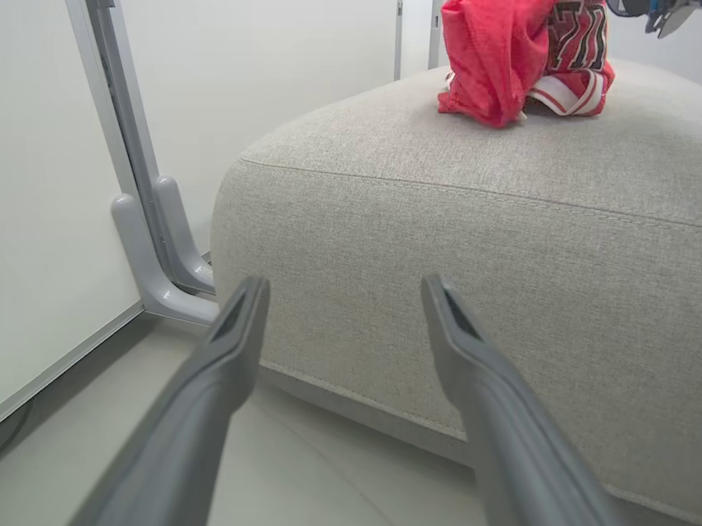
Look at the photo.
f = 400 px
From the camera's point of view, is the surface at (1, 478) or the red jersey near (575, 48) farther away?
The surface at (1, 478), by depth.

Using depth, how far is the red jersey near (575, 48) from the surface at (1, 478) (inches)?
Straight line: 29.4in.

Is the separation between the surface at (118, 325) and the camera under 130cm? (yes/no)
Yes.

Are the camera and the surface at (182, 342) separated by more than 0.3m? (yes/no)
Yes.

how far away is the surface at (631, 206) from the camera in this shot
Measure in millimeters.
Approximately 248mm.

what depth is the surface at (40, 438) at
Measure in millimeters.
That's 508mm.

